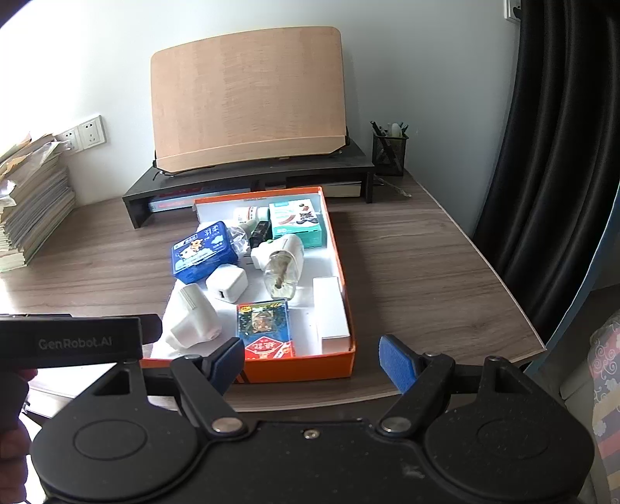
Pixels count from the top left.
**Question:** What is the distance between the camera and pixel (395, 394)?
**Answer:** 25.0 cm

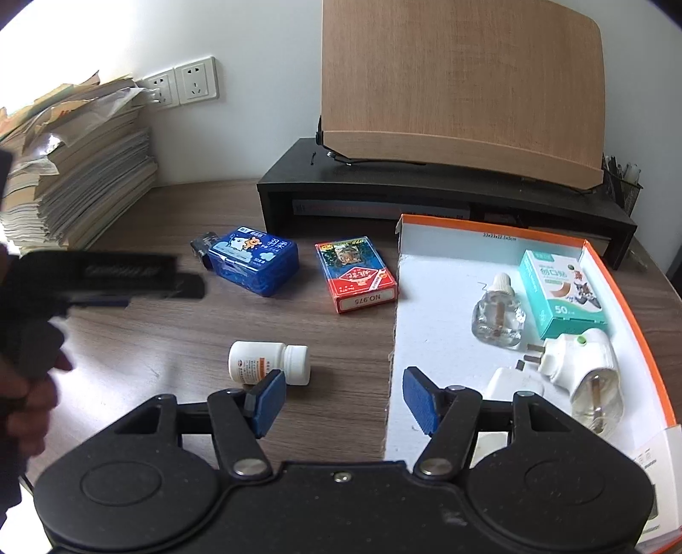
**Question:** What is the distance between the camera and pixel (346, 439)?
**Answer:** 20.1 cm

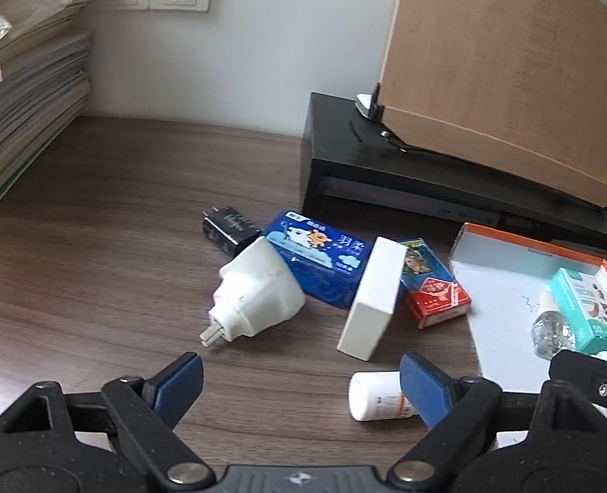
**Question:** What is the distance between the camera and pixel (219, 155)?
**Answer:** 46.2 cm

